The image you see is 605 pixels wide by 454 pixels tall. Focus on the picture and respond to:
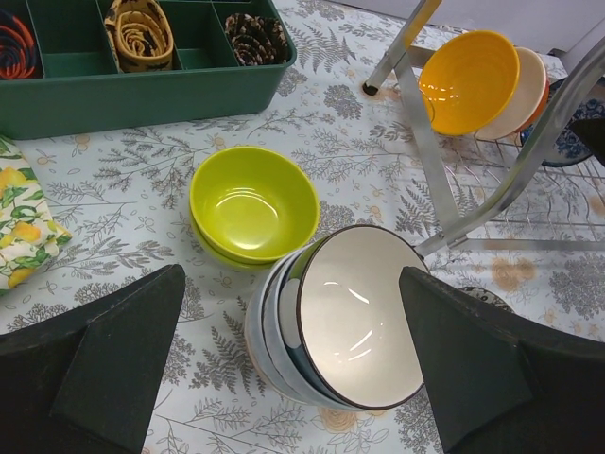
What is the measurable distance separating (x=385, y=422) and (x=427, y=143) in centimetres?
30.9

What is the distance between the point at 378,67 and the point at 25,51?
40.2 centimetres

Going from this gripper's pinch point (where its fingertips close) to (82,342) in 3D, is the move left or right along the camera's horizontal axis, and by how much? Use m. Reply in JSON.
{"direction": "left", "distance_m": 0.045}

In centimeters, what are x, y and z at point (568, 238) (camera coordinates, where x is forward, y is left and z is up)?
(55.1, -41.1, -1.3)

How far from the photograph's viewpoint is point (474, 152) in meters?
0.56

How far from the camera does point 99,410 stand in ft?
0.29

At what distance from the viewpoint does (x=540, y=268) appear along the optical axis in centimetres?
50.5

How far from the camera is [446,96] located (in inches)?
18.97

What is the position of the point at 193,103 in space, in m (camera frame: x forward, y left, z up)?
(0.390, 0.107, 0.134)

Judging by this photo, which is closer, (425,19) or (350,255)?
(350,255)

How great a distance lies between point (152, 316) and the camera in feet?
0.39

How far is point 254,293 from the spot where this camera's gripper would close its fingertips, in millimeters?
133

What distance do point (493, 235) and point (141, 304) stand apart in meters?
0.50

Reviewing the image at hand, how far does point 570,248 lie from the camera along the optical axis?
53.6 centimetres

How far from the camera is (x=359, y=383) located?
0.22 meters

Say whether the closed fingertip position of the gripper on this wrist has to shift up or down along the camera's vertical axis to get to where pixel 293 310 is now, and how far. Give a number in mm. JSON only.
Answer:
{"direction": "down", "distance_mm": 29}

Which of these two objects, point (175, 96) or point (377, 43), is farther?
point (377, 43)

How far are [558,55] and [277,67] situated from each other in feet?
2.51

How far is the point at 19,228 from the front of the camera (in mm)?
289

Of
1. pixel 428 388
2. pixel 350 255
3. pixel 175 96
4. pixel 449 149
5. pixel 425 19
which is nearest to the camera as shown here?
pixel 428 388

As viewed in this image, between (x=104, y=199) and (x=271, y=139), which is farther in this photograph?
(x=271, y=139)

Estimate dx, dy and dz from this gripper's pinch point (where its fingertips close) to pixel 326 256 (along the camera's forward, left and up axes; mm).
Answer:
(98, -22, 0)

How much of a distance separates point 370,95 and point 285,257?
1.180 feet

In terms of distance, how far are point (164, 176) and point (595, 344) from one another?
1.232 ft

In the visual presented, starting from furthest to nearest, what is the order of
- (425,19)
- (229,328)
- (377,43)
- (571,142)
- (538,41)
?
(538,41) → (377,43) → (571,142) → (425,19) → (229,328)

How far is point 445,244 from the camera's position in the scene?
1.299 feet

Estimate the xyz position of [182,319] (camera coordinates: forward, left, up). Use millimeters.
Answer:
(333, 101, -80)
